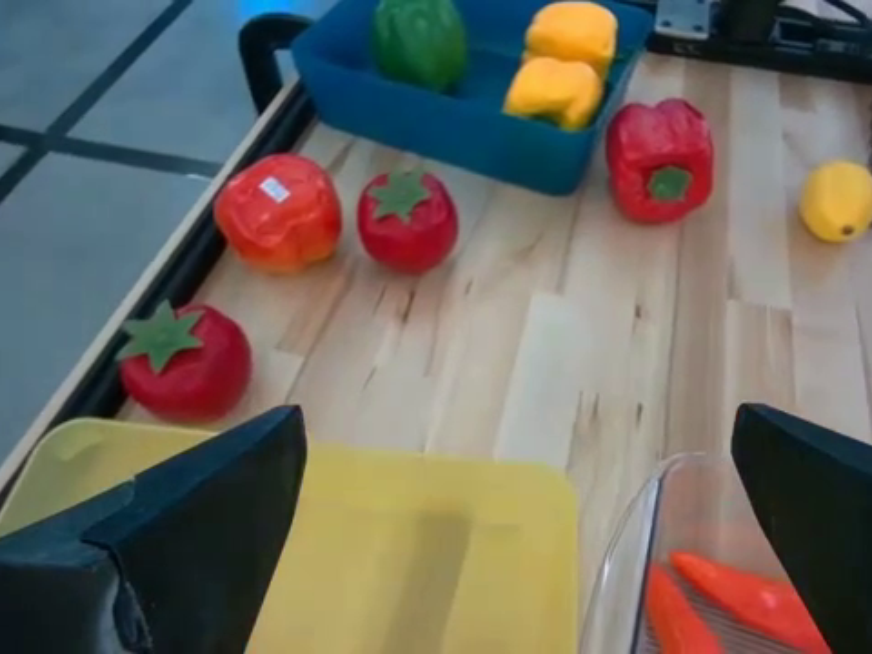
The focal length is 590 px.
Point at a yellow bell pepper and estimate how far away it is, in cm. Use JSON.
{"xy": [558, 88], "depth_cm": 42.8}
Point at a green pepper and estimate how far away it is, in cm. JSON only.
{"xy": [416, 29], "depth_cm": 46.9}
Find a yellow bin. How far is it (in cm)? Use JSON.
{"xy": [429, 564], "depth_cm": 30.9}
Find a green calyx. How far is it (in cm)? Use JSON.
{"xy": [158, 335], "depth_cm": 31.2}
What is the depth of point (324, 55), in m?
0.489
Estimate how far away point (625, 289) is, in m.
0.412
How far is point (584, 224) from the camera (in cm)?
44.7
